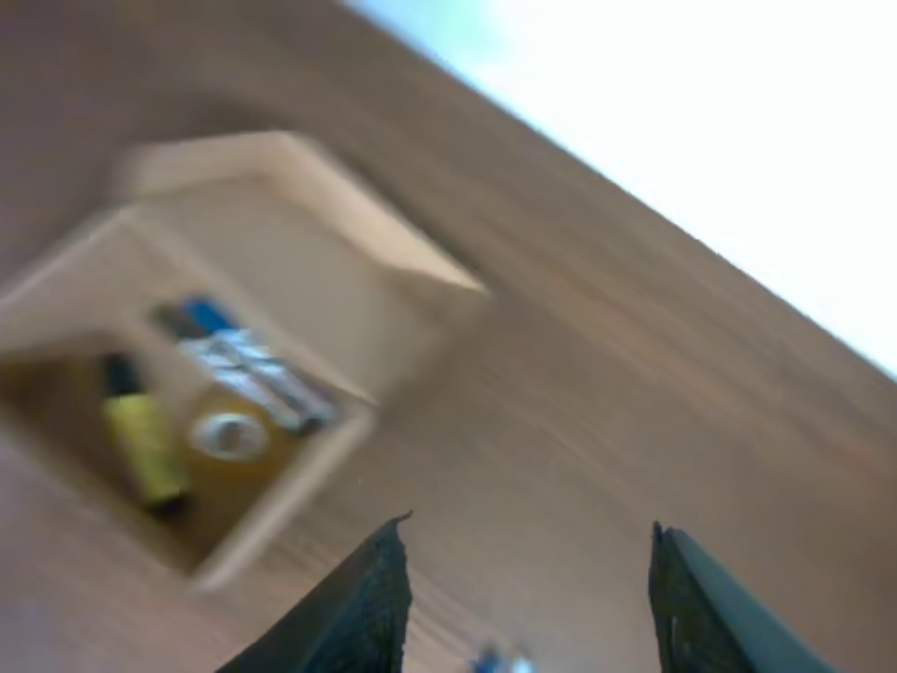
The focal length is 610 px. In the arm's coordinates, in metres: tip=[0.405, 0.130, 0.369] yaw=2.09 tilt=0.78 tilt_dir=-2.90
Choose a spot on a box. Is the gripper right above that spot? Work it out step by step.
Box: pixel (305, 236)
Where the gripper would land: (395, 534)
Offset right in the picture ~ -0.090 m
Offset up in the picture ~ 0.228 m
Picture right, in the arm's axes = (cos(yaw), sin(yaw)) = (cos(2.09), sin(2.09)) = (-0.496, 0.868)
Picture up, in the arm's axes = (-sin(yaw), cos(yaw)) = (-0.868, -0.496)
Move = offset right * picture right + offset up * picture up = -0.090 * (-0.496, 0.868) + 0.228 * (-0.868, -0.496) = (-0.153, -0.191) m
New position = tip + move = (0.405, 0.130) + (-0.153, -0.191) = (0.252, -0.061) m
Distance to move = sqrt((-0.153)**2 + (-0.191)**2) = 0.245 m
Lined up (within 0.02 m)? 0.245 >= 0.02, so no
